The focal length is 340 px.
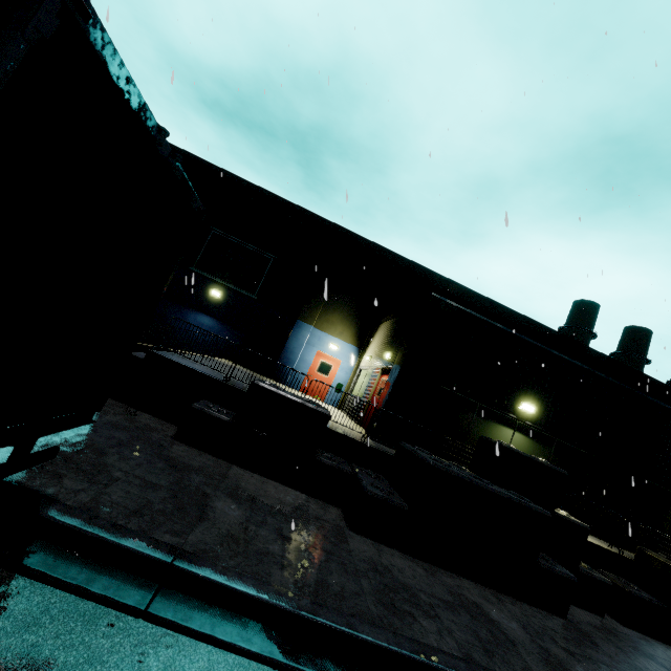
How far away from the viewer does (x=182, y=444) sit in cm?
719

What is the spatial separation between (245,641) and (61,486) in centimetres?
279

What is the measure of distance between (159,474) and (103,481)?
977 millimetres

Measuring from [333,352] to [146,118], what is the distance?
1630 centimetres

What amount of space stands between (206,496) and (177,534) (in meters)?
1.26

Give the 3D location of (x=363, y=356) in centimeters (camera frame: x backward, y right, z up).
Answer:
(-1859, 154, -119)

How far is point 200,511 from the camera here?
4.88 metres

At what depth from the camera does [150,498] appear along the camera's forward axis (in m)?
4.63

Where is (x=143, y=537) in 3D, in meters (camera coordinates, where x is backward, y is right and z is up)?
(-3.76, -2.16, -2.26)

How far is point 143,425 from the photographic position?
7.25 m

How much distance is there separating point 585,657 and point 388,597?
3894mm

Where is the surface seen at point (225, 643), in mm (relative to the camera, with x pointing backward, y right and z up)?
(-3195, -1043, -2931)

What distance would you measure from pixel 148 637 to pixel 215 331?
16.2 metres

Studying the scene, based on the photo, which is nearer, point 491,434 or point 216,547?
point 216,547

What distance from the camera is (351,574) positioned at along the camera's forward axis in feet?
16.4

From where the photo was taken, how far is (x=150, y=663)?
278cm

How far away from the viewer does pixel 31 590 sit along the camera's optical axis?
294cm

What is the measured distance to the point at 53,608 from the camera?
9.41ft

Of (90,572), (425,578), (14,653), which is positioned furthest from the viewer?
(425,578)

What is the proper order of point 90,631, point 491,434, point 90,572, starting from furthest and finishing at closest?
point 491,434 → point 90,572 → point 90,631

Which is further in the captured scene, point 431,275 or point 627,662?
point 431,275

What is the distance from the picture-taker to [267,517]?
18.3 ft

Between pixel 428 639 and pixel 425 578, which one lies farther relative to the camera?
pixel 425 578
